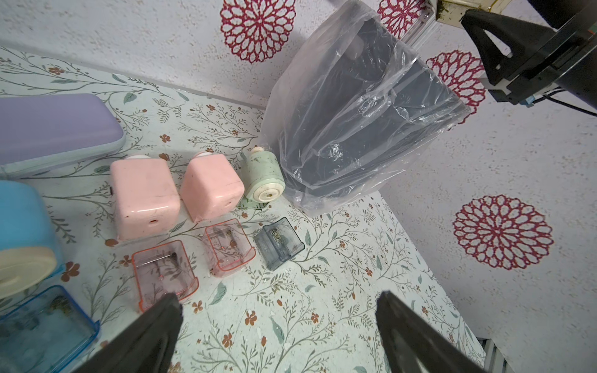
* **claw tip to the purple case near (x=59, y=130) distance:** 30 centimetres.
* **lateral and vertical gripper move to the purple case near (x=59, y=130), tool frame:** 24 centimetres left and 4 centimetres up.
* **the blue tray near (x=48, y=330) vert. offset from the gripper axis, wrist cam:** 9 centimetres down.
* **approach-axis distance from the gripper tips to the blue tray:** 4 centimetres.
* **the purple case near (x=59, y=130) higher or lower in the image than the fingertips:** Higher.
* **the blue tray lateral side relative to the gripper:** Left.
